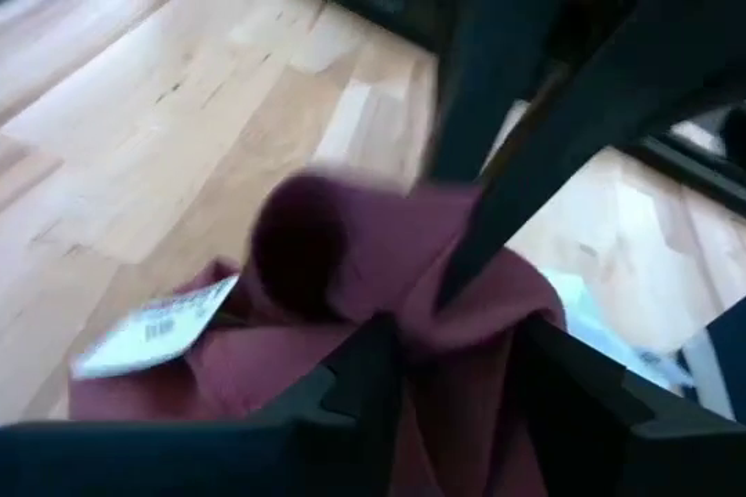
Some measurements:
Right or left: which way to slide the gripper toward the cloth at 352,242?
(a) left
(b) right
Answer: a
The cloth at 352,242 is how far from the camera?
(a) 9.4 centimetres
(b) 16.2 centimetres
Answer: a
